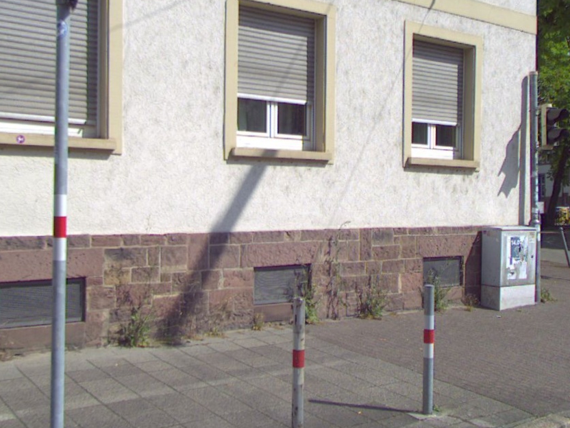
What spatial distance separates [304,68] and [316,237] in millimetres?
1922

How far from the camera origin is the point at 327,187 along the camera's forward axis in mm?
8052

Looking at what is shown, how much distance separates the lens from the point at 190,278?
692 centimetres

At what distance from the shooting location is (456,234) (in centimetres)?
933

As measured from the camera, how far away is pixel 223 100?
7.19 meters

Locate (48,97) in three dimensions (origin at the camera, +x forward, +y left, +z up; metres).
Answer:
(6.22, 2.20, 1.05)

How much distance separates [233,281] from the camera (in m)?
7.24

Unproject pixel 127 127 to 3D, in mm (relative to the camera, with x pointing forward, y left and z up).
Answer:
(6541, 1538, 805)

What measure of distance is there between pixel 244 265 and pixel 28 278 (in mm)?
2281

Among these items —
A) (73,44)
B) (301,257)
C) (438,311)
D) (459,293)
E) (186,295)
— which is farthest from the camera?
(459,293)

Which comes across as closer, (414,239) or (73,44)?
(73,44)

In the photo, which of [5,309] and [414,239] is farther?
[414,239]

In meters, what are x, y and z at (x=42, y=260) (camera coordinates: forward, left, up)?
(6.03, 2.19, -0.40)

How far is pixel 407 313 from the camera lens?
853 cm

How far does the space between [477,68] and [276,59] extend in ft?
10.9

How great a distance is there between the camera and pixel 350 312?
27.2 ft

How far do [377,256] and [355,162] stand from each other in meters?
1.15

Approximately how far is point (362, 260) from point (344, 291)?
463 mm

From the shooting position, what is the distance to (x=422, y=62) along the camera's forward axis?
916 centimetres

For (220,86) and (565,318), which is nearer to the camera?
(220,86)

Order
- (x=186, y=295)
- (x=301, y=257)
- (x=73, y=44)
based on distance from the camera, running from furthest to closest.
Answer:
1. (x=301, y=257)
2. (x=186, y=295)
3. (x=73, y=44)

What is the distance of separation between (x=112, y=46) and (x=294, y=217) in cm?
270

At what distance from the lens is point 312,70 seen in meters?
8.07
